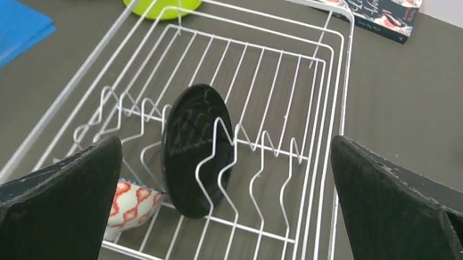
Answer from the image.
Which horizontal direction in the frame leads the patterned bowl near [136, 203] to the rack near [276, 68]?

right

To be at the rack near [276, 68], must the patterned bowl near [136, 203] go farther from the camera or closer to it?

farther

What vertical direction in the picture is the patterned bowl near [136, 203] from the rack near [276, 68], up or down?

down

